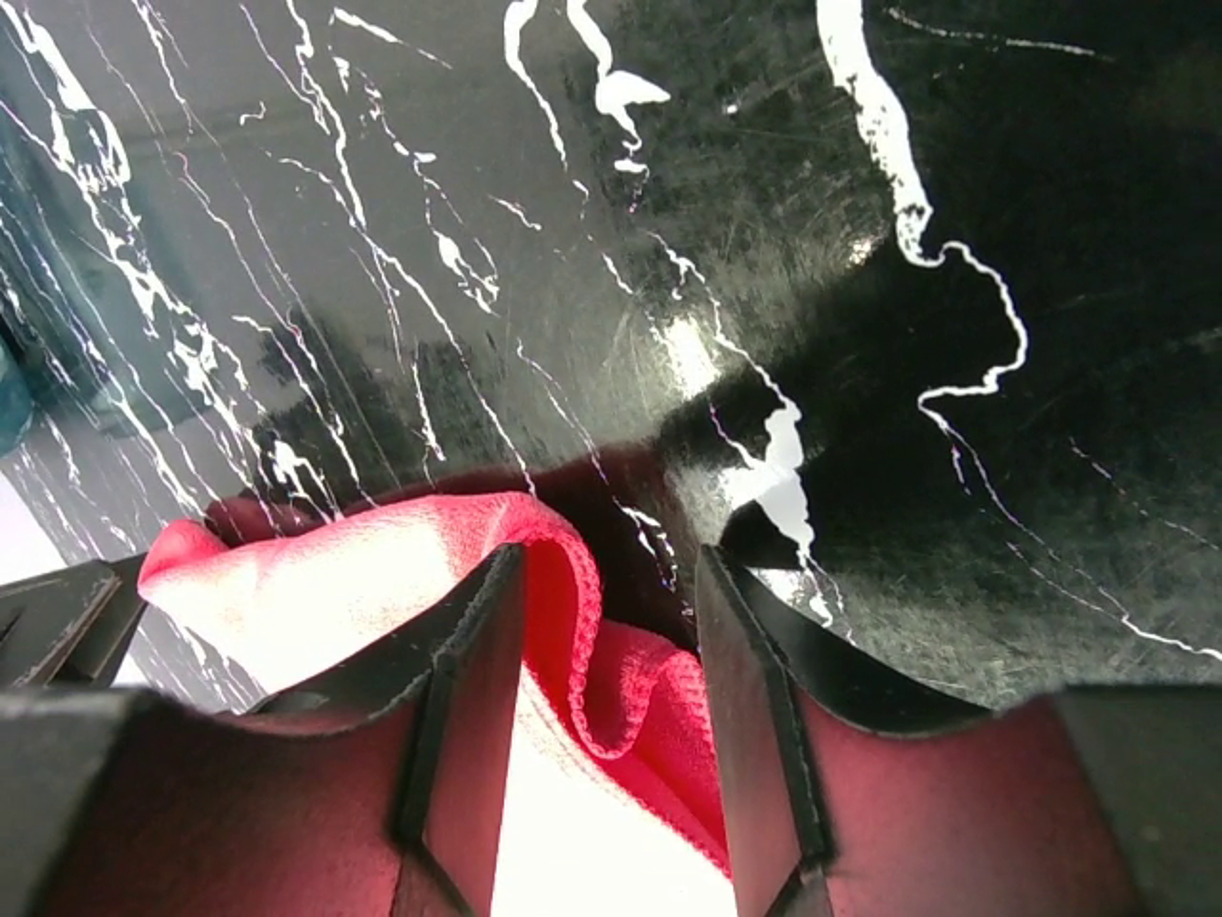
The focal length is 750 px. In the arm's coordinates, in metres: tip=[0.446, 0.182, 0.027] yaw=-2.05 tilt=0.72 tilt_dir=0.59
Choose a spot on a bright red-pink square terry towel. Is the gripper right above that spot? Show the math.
Bright red-pink square terry towel: pixel (613, 830)
Spot straight below the gripper: (657, 525)
Gap right in the picture ≈ 0.005 m, after correcting for the viewing angle (in raw pixels, the point is left of the landing spot)
Gap up in the picture ≈ -0.077 m
Picture right, in the arm's axes = (cos(yaw), sin(yaw)) = (cos(-2.05), sin(-2.05)) = (-0.461, -0.887)
Picture up, in the arm's axes = (-sin(yaw), cos(yaw)) = (0.887, -0.461)
Move = gap right × picture right + gap up × picture up = 0.005 × (-0.461, -0.887) + (-0.077) × (0.887, -0.461) = (-0.071, 0.031) m
Goal = tip + move = (0.446, 0.182) + (-0.071, 0.031) = (0.375, 0.213) m
Length of the move = √((-0.071)² + 0.031²) = 0.077 m
Lined up (within 0.02 m)? 0.077 ≥ 0.02, so no
